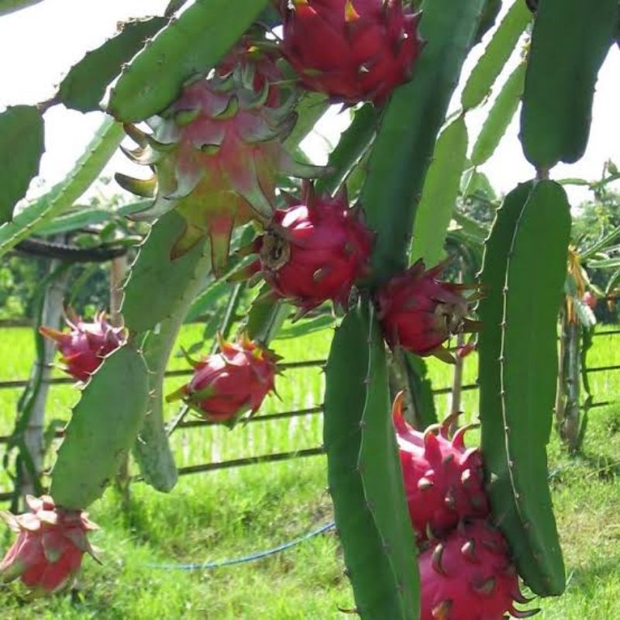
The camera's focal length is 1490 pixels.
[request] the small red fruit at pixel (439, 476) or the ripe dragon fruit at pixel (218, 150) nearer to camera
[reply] ripe dragon fruit
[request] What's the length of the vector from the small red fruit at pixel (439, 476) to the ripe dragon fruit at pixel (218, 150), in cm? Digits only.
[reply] 34.9
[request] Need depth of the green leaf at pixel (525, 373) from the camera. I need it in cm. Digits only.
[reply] 114.5
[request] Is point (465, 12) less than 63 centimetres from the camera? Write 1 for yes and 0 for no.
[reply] 0
